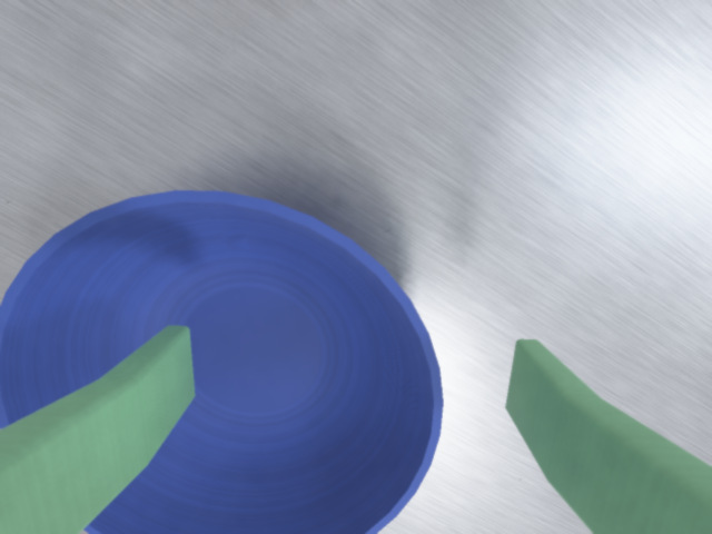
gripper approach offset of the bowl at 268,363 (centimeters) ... 4
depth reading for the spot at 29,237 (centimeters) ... 15
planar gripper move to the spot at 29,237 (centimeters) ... 12 to the left and 3 up
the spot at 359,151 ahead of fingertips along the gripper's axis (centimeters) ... 5
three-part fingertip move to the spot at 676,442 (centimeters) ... 14 to the right, 7 down and 5 forward
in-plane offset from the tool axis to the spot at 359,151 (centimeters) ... 0 to the right and 6 up
